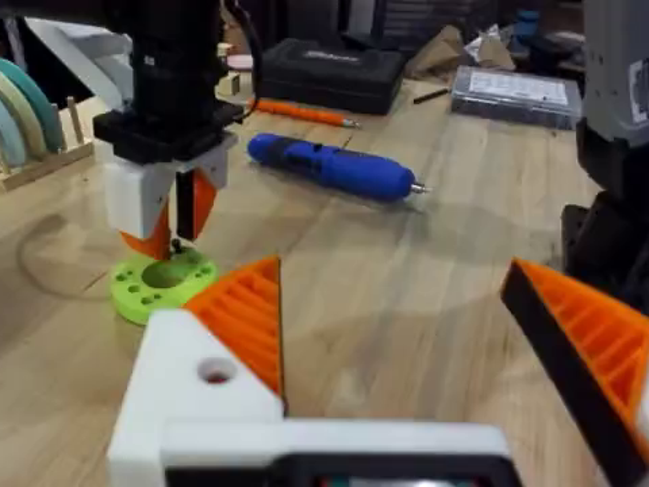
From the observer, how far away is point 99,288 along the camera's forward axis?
40.7 centimetres

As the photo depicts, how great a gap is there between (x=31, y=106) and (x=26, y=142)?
40 mm

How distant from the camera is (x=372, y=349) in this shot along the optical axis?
0.38 m

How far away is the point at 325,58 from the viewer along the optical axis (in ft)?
2.69

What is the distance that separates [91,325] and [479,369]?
29.9cm

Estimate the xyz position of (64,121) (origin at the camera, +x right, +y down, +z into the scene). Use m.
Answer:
(-0.374, -0.176, 0.680)

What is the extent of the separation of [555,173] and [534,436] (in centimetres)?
42.7

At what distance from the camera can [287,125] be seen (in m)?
0.74

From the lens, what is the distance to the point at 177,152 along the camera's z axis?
32.3 centimetres

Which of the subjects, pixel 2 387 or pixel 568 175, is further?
pixel 568 175

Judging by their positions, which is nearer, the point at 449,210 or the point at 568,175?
the point at 449,210

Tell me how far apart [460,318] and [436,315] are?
0.067 ft

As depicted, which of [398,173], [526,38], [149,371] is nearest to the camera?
[149,371]

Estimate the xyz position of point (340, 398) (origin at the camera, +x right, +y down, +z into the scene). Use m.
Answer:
(0.010, 0.107, 0.342)

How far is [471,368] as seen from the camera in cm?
37.8

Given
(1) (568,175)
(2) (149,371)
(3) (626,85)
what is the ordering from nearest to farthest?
(2) (149,371) < (3) (626,85) < (1) (568,175)

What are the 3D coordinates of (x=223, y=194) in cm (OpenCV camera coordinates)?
(-11.5, -5.6, 55.3)

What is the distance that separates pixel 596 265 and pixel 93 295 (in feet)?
1.44

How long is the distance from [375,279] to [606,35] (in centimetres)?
24.7

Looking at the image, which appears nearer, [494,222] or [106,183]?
[106,183]

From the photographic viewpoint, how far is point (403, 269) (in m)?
0.47

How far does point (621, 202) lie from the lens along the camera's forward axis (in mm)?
412

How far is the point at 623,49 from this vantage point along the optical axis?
0.35 meters
